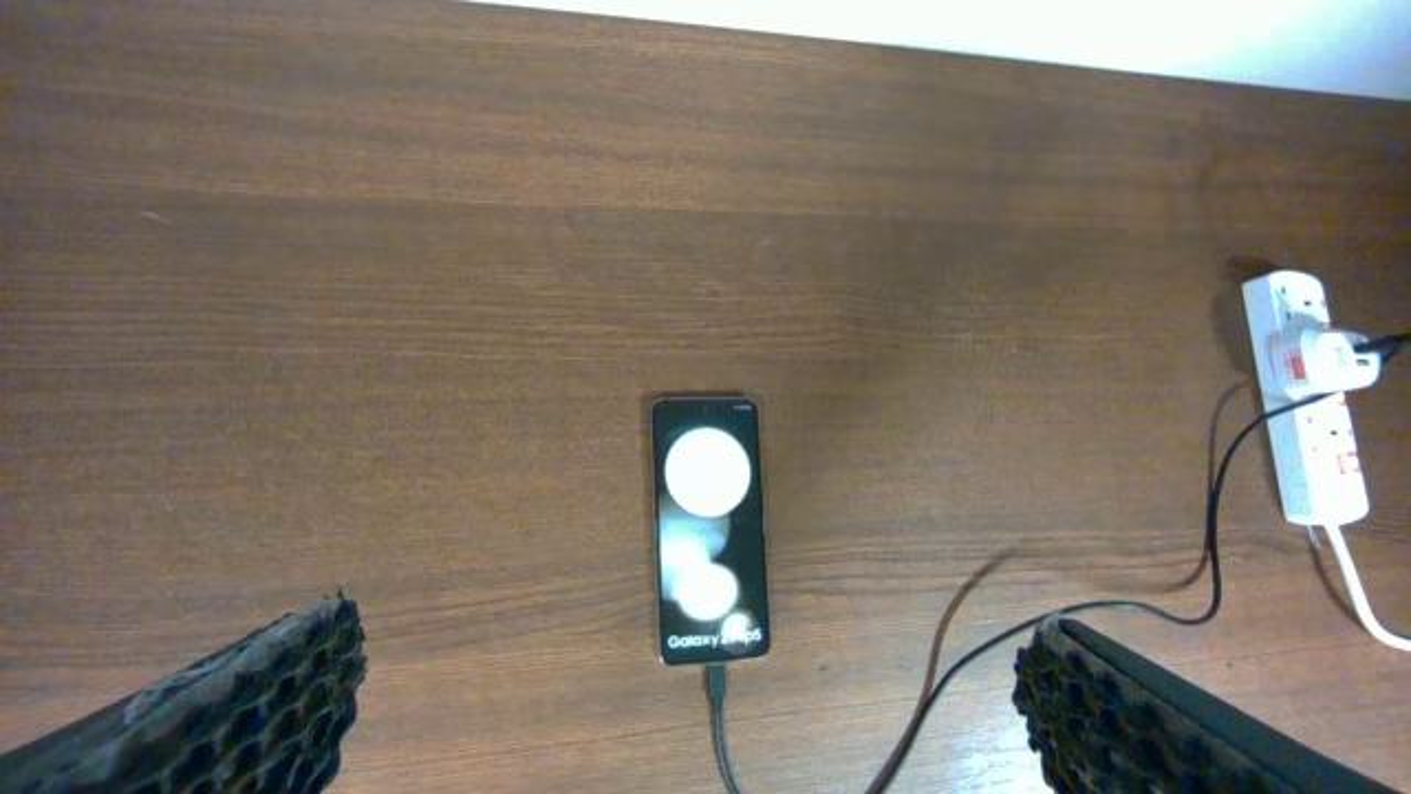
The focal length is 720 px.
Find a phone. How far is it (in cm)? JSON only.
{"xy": [713, 583], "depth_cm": 45.0}
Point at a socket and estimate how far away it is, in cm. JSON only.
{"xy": [1286, 298], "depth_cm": 58.8}
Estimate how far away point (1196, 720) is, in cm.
6.8
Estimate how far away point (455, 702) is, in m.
0.408
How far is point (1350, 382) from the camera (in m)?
0.548
